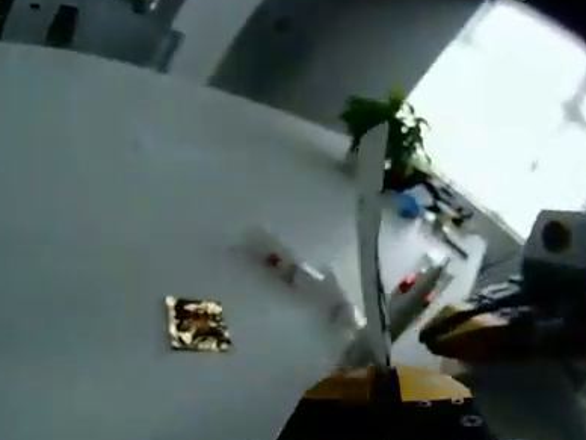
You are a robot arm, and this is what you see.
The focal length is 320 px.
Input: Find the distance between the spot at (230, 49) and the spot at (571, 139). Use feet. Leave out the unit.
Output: 11
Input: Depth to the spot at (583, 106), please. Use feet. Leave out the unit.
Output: 5
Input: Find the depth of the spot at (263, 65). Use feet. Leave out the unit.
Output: 10
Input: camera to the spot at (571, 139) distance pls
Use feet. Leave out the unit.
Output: 6
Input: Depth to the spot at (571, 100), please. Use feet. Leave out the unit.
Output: 5
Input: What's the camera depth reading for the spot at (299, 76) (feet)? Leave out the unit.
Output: 9
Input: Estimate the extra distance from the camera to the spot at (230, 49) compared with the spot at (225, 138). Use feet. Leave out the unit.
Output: 8
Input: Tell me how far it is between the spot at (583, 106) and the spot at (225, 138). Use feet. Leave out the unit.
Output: 9
